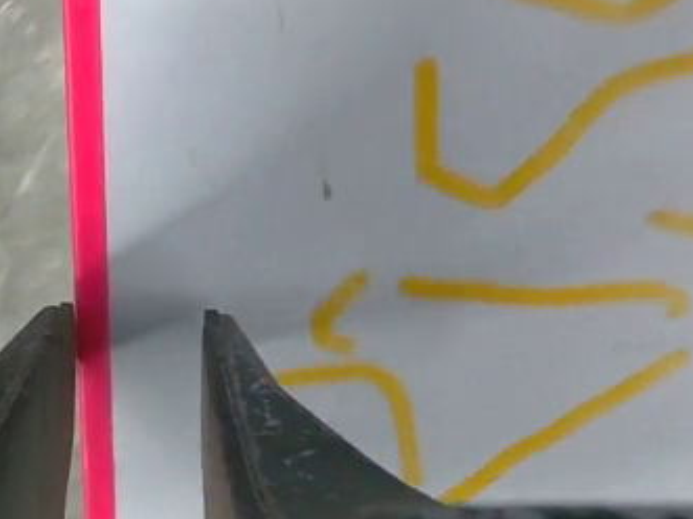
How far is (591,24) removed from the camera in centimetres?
15.9

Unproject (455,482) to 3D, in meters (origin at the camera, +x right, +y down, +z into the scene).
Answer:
(0.020, 0.044, 0.186)

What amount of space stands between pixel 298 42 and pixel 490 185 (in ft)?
0.142

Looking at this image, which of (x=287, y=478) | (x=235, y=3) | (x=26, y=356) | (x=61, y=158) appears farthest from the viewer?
(x=61, y=158)

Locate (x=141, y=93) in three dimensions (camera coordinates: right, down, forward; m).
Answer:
(-0.034, -0.028, 0.146)

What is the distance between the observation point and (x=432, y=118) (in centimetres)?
16.1

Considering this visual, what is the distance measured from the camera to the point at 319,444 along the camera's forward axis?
91 millimetres

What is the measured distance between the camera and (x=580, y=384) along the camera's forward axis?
183 mm

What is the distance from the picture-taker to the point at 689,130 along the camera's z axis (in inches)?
6.61

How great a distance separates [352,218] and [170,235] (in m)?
0.033

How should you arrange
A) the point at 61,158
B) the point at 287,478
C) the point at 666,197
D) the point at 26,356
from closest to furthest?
the point at 287,478 < the point at 26,356 < the point at 666,197 < the point at 61,158

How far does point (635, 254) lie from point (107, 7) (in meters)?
0.104

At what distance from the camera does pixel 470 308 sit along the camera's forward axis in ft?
0.574

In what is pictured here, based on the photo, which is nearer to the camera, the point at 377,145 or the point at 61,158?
the point at 377,145

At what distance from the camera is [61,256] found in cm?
30.4

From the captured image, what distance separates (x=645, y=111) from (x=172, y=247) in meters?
0.085

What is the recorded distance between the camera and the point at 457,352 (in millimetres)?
178

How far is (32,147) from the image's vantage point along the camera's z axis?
0.950ft

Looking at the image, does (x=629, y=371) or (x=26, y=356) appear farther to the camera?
(x=629, y=371)

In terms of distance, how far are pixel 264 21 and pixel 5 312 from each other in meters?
0.206

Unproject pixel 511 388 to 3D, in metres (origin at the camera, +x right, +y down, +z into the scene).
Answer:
(0.030, 0.024, 0.182)

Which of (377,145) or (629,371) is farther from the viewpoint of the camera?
(629,371)

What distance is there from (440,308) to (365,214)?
0.078 feet
